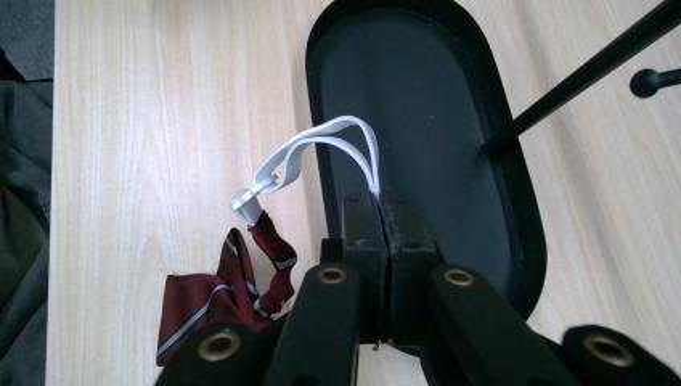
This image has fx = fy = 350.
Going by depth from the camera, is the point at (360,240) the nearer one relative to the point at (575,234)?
Yes
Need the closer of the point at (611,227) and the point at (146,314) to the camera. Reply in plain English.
Between the point at (146,314) and the point at (611,227), the nearer to the camera turns out to be the point at (146,314).
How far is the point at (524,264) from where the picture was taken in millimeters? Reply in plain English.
The point at (524,264) is at a depth of 269 mm.
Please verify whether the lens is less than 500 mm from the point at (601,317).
Yes
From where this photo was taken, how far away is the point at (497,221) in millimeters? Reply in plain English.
Measured from the camera, the point at (497,221) is 280 mm away.
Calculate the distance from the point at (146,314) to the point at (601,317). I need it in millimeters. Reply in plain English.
The distance of the point at (146,314) from the point at (601,317) is about 342 mm.
